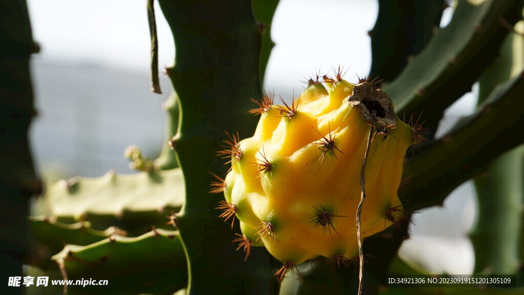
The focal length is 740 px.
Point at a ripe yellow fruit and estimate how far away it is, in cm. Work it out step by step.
Location: (317, 171)
Edges: (239, 240), (392, 105)
Span in the image = sqrt((392 - 239)**2 + (240 - 105)**2) = 204 px
Actual span ~ 9.5 cm
Distance from the camera = focal length * actual span / span in the image = 740 * 9.5 / 204 = 34.5 cm
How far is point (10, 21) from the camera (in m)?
0.371
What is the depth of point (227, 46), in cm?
40.8
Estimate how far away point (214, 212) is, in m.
0.403
